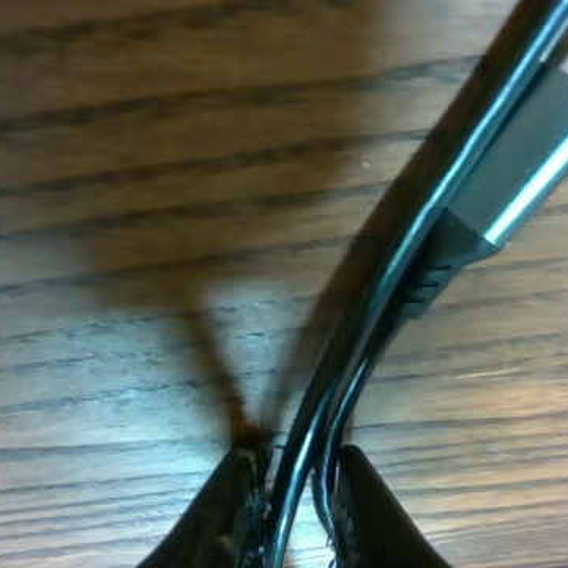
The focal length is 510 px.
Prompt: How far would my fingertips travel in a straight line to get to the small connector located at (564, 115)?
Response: 7.2 cm

